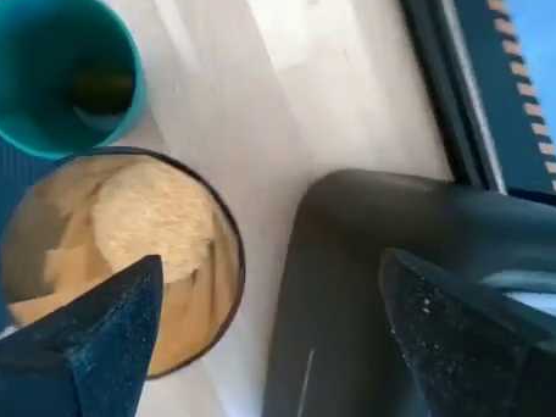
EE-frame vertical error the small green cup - Up by 2.7 inches.
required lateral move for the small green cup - Left.
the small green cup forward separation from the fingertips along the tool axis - 5.2 inches.
